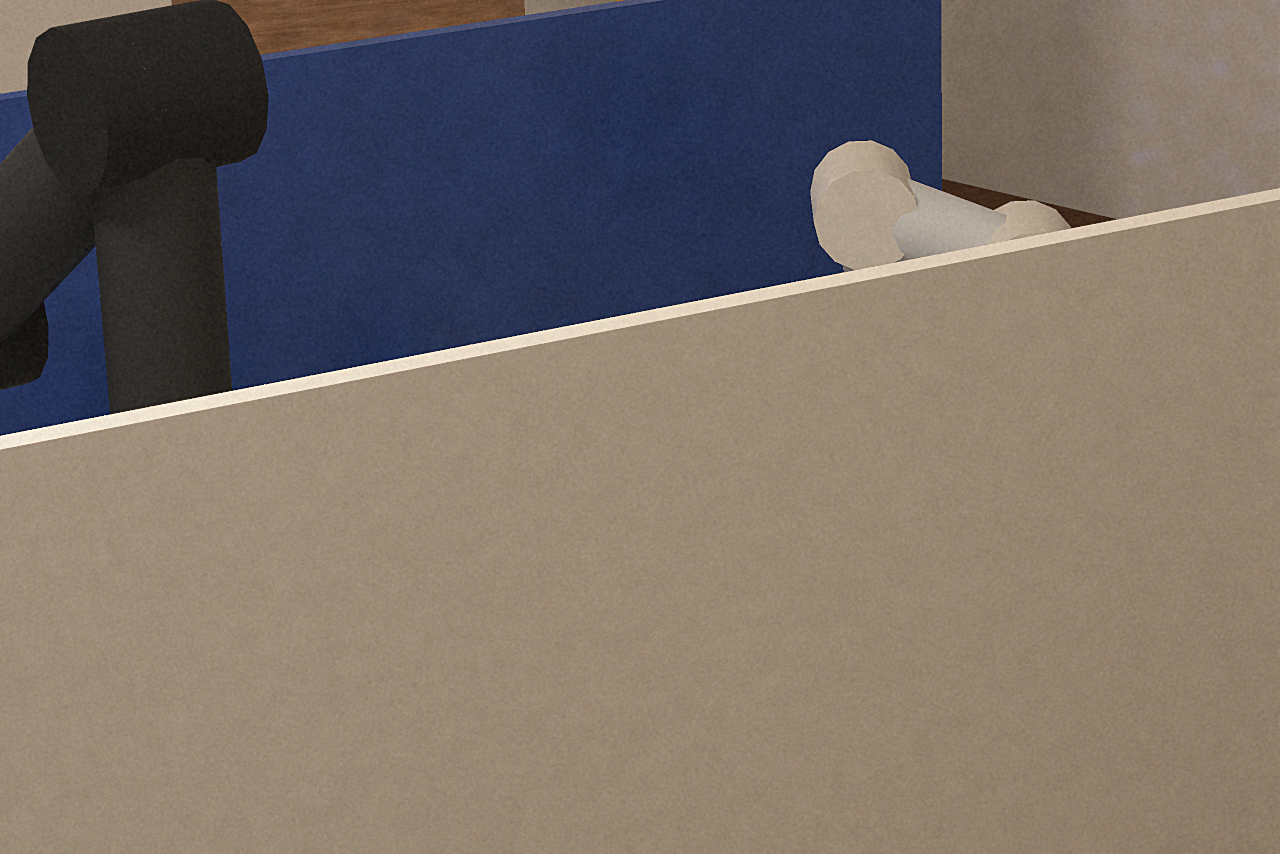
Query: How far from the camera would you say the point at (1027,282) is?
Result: Estimated at 2.02 m.
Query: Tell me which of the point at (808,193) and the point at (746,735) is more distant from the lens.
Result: The more distant is the point at (808,193).
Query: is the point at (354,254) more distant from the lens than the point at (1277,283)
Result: Yes
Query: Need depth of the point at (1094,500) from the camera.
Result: The depth is 2.09 m.
